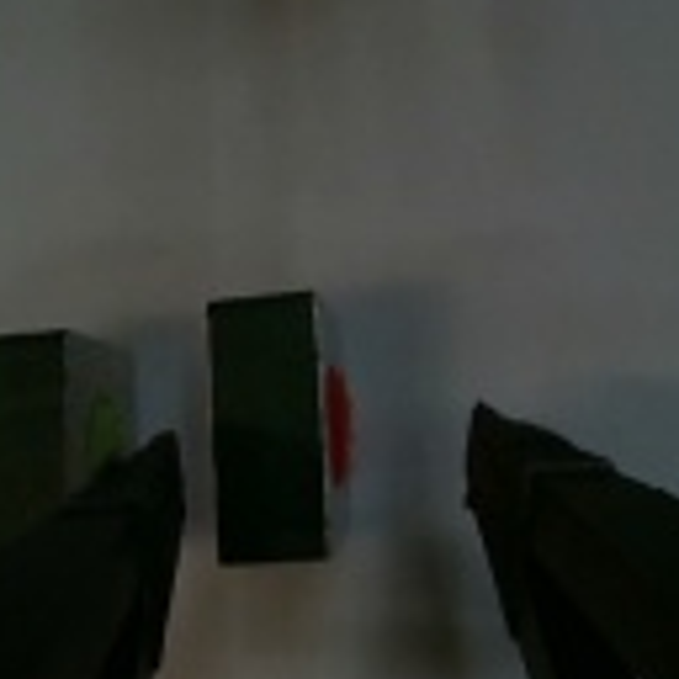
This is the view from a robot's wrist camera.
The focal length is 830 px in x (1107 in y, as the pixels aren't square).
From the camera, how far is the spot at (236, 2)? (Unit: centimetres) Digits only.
20.1
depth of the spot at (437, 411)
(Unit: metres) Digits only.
0.186
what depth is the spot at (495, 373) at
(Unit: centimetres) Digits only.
18.6
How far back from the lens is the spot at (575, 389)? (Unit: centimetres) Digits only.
18.4
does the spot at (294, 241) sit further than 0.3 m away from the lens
no
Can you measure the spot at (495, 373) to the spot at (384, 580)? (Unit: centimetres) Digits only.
4.2
